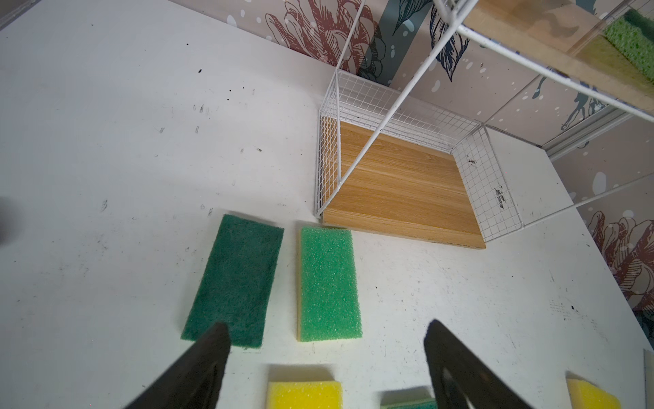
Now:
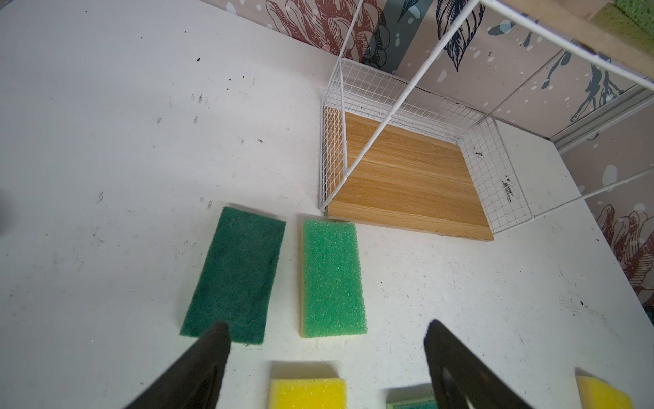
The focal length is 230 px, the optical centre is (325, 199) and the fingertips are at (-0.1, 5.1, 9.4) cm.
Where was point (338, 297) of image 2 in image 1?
[334, 301]
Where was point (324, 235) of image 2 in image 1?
[320, 242]
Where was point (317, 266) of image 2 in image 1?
[314, 271]
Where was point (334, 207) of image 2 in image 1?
[329, 214]
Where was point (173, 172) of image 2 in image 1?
[175, 180]
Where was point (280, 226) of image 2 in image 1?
[278, 233]
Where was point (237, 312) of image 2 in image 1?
[237, 316]
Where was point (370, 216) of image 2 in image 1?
[364, 224]
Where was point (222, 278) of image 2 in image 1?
[223, 284]
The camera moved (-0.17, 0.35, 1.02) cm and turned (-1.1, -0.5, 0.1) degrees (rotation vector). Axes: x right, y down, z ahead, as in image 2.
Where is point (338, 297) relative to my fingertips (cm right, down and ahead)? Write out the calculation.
In image 1: (334, 301)
Lens distortion: small
Without the rotation = (334, 301) rotated by (1.1, 0.5, -0.1) degrees = (336, 296)
Disparity in x = 336 - 338 = -2 px, too small to triangulate
Depth by eye ≈ 24.5 cm
Right of the camera ≈ 1.3 cm
Down from the camera ≈ 9.7 cm
Offset = (right, down, depth) - fingertips = (1.3, 9.7, 24.5) - (-0.1, 5.1, 9.4) = (1.4, 4.6, 15.1) cm
If I closed now, would that point be between the fingertips? no
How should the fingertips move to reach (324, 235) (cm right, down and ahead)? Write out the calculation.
In image 1: (320, 242)
Lens distortion: small
Without the rotation = (320, 242) rotated by (1.1, 0.5, -0.1) degrees = (322, 237)
Disparity in x = 322 - 324 = -2 px, too small to triangulate
Depth by eye ≈ 26.9 cm
Right of the camera ≈ -0.2 cm
Down from the camera ≈ 4.0 cm
Offset = (right, down, depth) - fingertips = (-0.2, 4.0, 26.9) - (-0.1, 5.1, 9.4) = (-0.1, -1.1, 17.5) cm
If I closed now, would that point be between the fingertips? no
